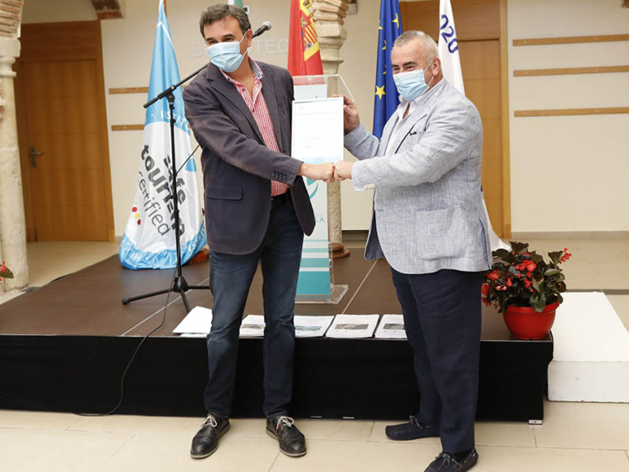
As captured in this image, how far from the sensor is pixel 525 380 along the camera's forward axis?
357 cm

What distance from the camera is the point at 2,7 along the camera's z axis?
673 cm

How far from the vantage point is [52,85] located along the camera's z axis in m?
9.44

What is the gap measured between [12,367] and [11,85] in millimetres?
3665

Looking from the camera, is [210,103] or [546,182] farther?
[546,182]

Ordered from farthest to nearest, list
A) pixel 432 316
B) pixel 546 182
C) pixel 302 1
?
pixel 546 182
pixel 302 1
pixel 432 316

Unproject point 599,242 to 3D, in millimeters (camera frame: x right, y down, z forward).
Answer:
(2826, 69, 8267)

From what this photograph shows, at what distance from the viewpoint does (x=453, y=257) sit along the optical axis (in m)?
2.92

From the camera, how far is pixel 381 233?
3065 millimetres

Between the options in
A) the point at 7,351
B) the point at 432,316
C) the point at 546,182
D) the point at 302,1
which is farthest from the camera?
the point at 546,182

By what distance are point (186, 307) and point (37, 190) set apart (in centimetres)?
583

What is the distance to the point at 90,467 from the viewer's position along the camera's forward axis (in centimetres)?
337

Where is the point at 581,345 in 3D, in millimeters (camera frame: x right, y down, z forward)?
(1260, 517, 3938)

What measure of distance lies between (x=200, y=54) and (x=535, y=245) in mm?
3974

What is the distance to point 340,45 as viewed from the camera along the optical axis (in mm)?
6755

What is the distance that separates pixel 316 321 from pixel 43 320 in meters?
1.41

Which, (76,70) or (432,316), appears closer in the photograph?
(432,316)

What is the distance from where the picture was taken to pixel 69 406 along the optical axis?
3.96 metres

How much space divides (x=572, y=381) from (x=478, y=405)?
0.51m

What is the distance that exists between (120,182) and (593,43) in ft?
17.1

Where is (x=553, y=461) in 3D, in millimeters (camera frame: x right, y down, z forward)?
(929, 876, 3241)

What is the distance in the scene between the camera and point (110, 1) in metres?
8.91

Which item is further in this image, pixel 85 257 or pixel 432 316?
pixel 85 257
